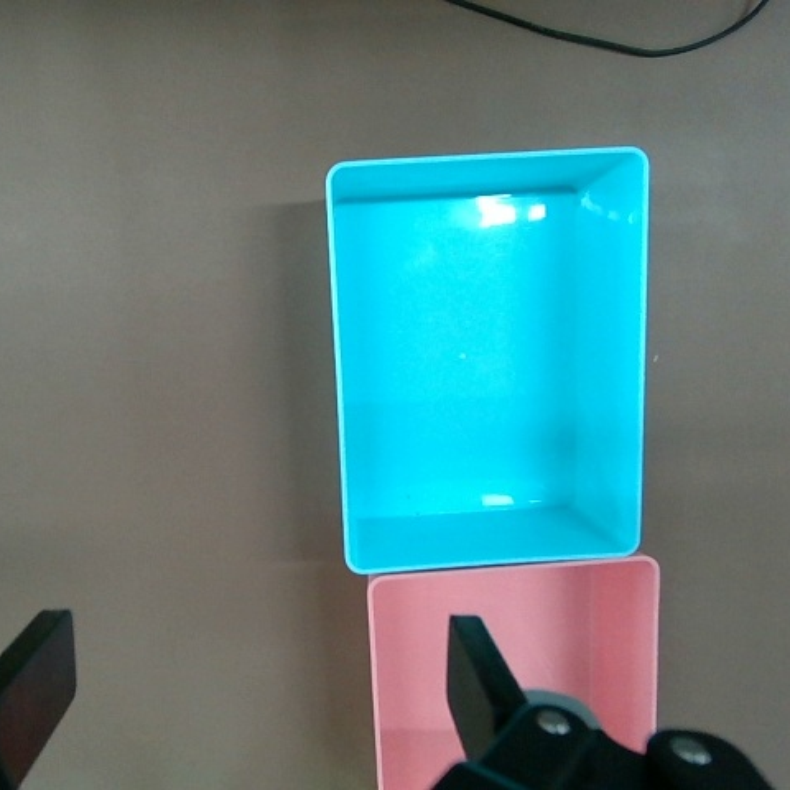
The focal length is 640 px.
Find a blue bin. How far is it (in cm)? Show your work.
Position in the image: (489, 270)
Edges: (339, 368), (644, 352)
Span in the image = √((644 − 339)² + (368 − 352)²) = 305 px
Actual span ≈ 25.1 cm
Depth = focal length × actual span ÷ span in the image = 640 × 25.1 ÷ 305 = 52.7 cm
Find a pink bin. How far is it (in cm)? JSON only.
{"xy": [573, 626], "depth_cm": 62.2}
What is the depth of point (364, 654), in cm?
62.4
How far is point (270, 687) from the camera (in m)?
0.628
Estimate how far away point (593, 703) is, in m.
0.629
